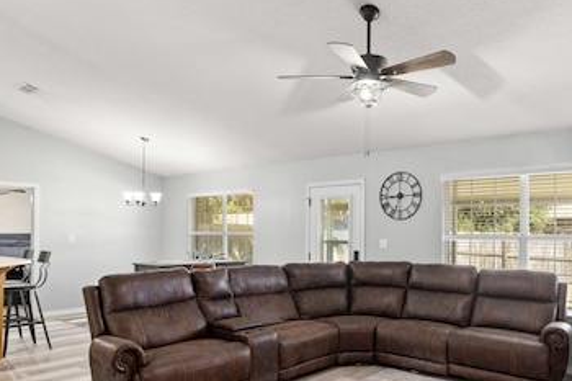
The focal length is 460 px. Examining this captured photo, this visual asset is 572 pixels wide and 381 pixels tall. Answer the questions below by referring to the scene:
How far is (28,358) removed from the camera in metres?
4.92

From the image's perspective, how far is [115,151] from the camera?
317 inches

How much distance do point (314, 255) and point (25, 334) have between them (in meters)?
3.83

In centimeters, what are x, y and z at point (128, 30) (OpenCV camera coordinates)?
(-127, -131, 421)

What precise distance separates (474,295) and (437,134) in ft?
6.02

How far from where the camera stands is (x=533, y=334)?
3.62 metres

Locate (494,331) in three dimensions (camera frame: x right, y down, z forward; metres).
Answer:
(1.87, 1.26, 3.75)

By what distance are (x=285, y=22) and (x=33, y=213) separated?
18.9 feet

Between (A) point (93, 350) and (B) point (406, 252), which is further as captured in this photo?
(B) point (406, 252)

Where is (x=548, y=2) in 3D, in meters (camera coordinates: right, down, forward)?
(1.57, -1.11, 2.63)

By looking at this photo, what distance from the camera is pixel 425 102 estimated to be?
4384mm

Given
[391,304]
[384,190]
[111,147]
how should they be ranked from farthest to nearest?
[111,147] → [384,190] → [391,304]

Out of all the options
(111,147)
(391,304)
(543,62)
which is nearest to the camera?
(543,62)

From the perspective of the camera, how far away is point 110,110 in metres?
6.25

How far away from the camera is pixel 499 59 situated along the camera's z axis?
3380 millimetres

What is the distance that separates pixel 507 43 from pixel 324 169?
140 inches

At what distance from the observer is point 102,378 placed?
3312 millimetres

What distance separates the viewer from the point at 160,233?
9.20 meters

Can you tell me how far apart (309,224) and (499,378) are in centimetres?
362

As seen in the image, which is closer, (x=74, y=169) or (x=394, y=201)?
(x=394, y=201)

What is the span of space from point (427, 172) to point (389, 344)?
217 centimetres

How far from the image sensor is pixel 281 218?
7.01m
